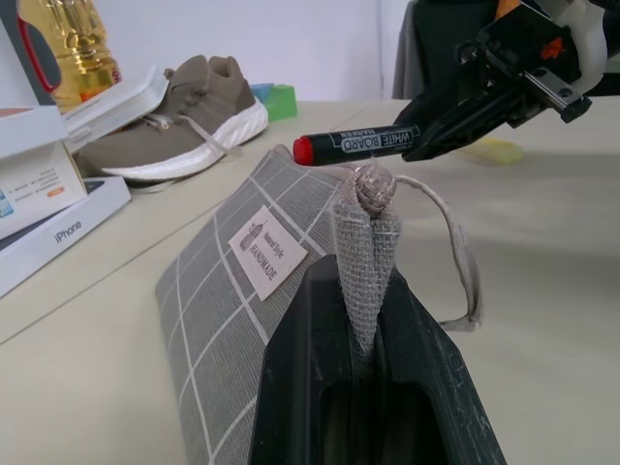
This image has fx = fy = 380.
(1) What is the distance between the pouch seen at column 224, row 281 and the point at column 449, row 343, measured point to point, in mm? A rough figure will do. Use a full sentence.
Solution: In the real scene, the pouch seen at column 224, row 281 and the point at column 449, row 343 are separated by 121 millimetres, point to point.
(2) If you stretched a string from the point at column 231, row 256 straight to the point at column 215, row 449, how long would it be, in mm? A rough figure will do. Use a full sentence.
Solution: The actual distance between the point at column 231, row 256 and the point at column 215, row 449 is close to 78 millimetres.
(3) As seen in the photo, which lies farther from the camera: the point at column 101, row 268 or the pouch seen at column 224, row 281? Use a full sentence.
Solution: Of the two, the point at column 101, row 268 and the pouch seen at column 224, row 281, the farther is the point at column 101, row 268.
